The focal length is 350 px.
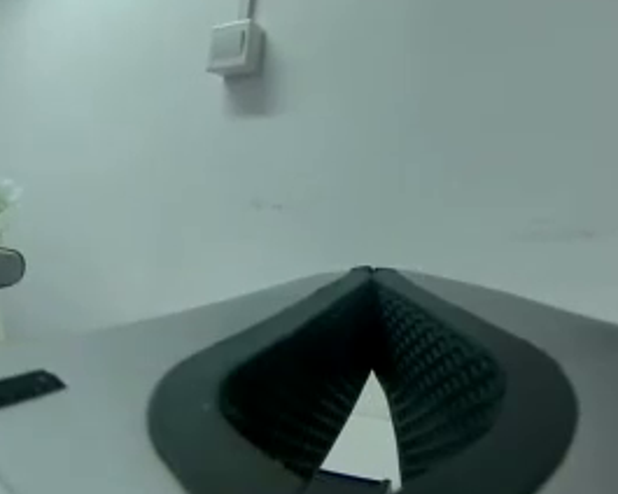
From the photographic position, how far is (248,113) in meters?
0.592

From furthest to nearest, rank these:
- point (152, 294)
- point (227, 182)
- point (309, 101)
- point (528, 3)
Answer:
point (152, 294), point (227, 182), point (309, 101), point (528, 3)

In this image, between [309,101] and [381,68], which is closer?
[381,68]

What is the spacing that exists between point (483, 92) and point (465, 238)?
0.204 m

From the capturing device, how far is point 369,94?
484 mm

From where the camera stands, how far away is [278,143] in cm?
56.9

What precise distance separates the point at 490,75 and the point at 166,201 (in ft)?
2.083

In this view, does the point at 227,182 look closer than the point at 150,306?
Yes

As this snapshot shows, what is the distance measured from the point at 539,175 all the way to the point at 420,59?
0.779 feet

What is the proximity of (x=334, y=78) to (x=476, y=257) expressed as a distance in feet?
1.122

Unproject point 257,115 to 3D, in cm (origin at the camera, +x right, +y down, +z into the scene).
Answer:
(-9.4, -22.0, 58.3)

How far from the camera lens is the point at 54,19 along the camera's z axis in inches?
39.18

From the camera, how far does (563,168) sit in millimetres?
378

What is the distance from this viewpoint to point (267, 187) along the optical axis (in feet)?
1.933

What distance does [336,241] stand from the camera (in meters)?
0.542

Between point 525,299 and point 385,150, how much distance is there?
0.279 metres

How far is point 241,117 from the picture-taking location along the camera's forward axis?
600 millimetres

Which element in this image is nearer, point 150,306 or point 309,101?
point 309,101

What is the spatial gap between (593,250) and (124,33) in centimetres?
108.5

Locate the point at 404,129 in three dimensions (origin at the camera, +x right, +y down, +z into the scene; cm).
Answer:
(13.4, -16.1, 46.8)

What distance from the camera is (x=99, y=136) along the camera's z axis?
82.9 centimetres

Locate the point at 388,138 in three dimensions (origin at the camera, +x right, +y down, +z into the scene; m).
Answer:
(0.113, -0.151, 0.481)

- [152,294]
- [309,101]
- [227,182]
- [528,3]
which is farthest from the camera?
[152,294]
